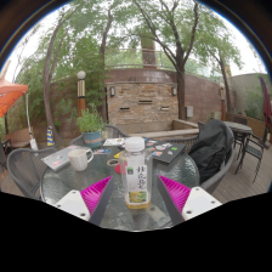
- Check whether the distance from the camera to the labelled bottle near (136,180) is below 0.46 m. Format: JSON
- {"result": true}
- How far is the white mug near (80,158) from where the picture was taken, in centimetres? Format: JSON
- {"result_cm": 40.1}
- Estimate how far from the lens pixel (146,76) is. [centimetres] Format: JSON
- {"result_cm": 342.4}
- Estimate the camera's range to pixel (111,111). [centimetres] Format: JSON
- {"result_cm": 342.4}
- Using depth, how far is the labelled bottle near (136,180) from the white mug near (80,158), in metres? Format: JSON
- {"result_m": 0.306}
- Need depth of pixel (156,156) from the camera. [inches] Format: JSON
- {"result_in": 20.0}
